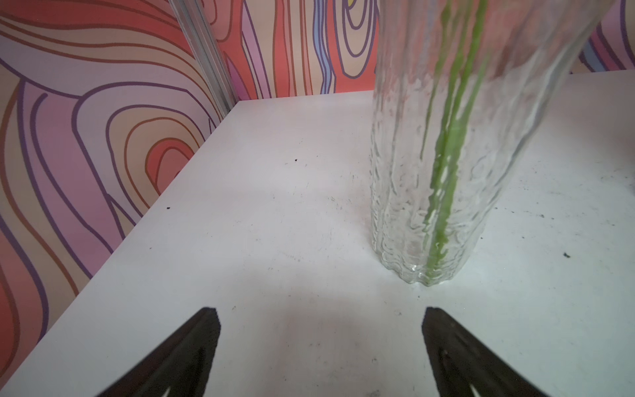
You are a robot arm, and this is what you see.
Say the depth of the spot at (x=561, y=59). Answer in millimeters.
approximately 72 millimeters
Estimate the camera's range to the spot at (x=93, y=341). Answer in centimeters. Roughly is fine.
approximately 18 centimeters
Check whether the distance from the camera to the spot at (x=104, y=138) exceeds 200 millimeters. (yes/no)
yes
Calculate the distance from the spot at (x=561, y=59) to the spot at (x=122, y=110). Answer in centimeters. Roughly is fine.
approximately 40 centimeters
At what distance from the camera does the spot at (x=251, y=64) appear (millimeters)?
approximately 433 millimeters
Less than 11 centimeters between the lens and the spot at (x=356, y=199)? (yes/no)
no
